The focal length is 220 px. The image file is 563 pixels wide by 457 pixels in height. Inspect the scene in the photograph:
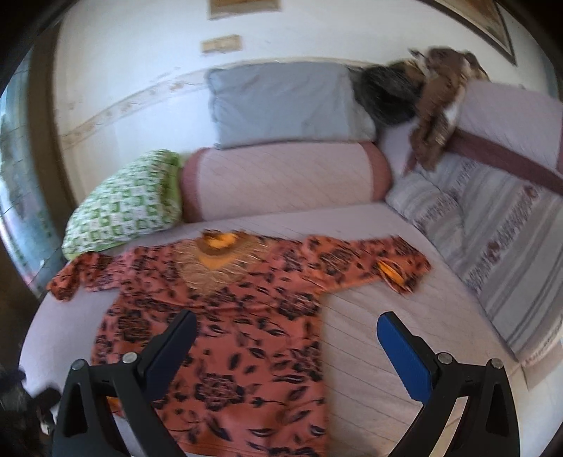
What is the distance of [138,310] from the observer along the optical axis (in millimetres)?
338

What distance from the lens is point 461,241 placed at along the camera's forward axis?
1.430 ft

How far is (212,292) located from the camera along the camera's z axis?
42.6 cm

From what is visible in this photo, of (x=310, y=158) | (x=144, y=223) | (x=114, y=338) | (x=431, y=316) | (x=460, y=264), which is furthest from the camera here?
(x=310, y=158)

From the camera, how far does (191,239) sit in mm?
591

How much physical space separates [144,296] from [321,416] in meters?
0.426

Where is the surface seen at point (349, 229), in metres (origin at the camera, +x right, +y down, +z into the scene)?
(0.187, -0.048, 0.605)

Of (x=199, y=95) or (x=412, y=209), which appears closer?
(x=412, y=209)

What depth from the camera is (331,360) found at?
291mm

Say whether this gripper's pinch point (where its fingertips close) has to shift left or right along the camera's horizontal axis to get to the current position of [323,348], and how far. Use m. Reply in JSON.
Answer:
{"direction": "right", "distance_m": 0.060}

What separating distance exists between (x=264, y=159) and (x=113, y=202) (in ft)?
1.804

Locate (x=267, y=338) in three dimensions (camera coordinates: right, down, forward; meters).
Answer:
(-0.027, 0.145, 0.319)

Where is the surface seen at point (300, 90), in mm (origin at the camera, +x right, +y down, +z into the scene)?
(62, -615, 690)

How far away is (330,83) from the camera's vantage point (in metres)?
0.684

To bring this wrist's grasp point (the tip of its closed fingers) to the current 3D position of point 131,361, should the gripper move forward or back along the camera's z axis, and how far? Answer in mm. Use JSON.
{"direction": "back", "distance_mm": 69}

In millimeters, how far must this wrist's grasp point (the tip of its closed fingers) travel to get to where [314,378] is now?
199

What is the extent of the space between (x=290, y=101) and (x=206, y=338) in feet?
2.717

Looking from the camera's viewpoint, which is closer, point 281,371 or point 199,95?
point 281,371

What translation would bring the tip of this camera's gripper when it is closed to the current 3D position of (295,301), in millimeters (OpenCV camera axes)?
(17, 62, 250)

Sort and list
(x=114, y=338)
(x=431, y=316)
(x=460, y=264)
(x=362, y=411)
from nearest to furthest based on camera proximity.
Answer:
(x=362, y=411), (x=114, y=338), (x=431, y=316), (x=460, y=264)

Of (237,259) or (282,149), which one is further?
(282,149)

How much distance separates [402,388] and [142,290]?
0.555m

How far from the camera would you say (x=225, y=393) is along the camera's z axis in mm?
242

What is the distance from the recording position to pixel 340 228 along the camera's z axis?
2.013 ft

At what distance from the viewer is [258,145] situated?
2.509 feet

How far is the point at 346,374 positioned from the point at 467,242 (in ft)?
1.520

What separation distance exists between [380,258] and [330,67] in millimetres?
797
